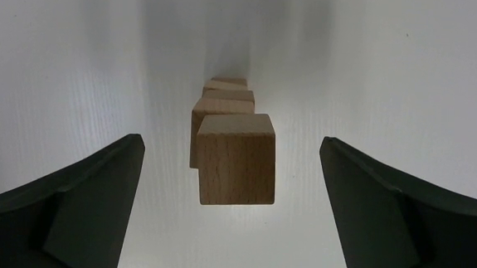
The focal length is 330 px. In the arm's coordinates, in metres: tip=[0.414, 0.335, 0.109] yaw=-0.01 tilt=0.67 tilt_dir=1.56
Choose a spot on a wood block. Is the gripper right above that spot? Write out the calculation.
Wood block: pixel (235, 143)
Spot straight below the gripper: (228, 146)
Gap right in the picture ≈ 0.003 m
Gap up in the picture ≈ 0.005 m
Picture right, in the arm's axes = (cos(yaw), sin(yaw)) = (cos(-0.01), sin(-0.01)) = (1.000, -0.010)
Picture up, in the arm's axes = (-sin(yaw), cos(yaw)) = (0.010, 1.000)
Move = gap right × picture right + gap up × picture up = 0.003 × (1.000, -0.010) + 0.005 × (0.010, 1.000) = (0.003, 0.005) m
Goal = tip + move = (0.414, 0.335) + (0.003, 0.005) = (0.417, 0.340) m
Length of the move = √(0.003² + 0.005²) = 0.006 m
Lined up (within 0.02 m)? 0.006 < 0.02, so yes
